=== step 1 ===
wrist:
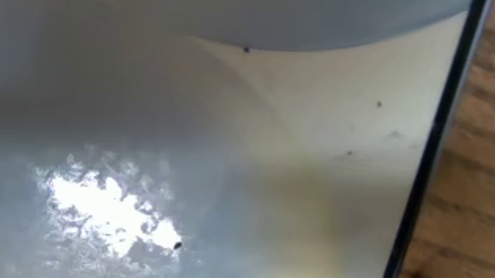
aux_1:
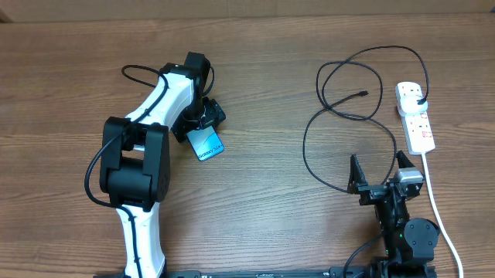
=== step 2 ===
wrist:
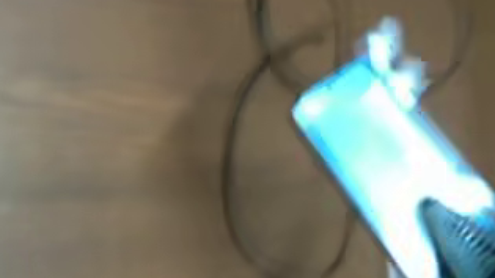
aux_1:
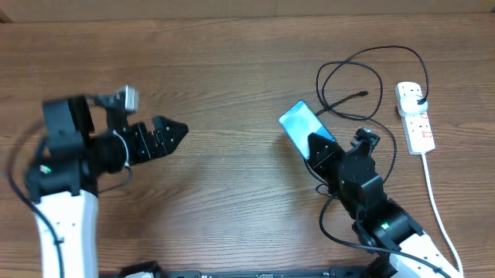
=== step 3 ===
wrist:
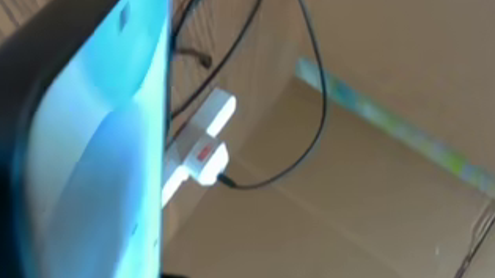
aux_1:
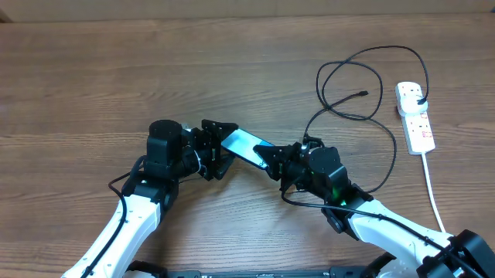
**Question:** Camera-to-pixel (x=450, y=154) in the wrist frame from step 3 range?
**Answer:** 1.016 m from the camera.

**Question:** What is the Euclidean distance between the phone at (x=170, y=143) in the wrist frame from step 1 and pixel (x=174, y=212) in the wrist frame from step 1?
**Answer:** approx 0.012 m

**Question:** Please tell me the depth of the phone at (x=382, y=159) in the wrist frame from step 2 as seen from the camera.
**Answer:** Depth: 0.355 m.

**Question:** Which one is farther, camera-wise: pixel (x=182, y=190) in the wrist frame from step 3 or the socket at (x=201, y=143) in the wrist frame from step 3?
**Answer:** Pixel (x=182, y=190) in the wrist frame from step 3, by depth.

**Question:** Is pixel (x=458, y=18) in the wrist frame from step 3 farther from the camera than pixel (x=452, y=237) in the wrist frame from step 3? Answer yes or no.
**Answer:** no

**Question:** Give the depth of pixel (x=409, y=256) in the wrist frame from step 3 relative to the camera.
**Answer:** The depth is 0.969 m.

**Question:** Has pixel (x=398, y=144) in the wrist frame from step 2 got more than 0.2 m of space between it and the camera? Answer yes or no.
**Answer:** yes

